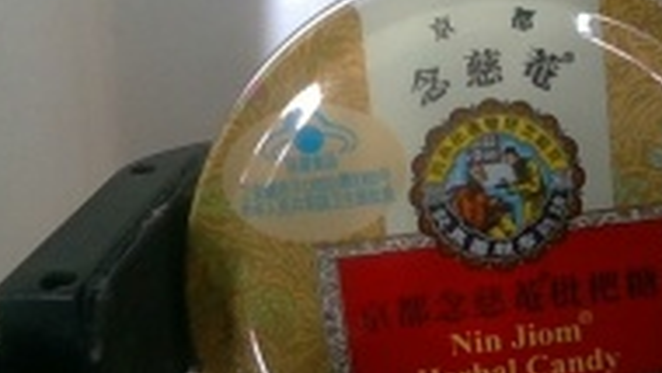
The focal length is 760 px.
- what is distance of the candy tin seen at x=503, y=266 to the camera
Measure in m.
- 0.078 metres
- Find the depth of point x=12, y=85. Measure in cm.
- 16.2 centimetres
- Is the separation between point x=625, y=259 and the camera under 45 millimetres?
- nope
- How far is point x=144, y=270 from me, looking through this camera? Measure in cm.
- 7.9 centimetres
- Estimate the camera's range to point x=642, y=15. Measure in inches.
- 2.8 inches
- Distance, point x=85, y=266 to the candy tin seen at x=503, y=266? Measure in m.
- 0.041 metres
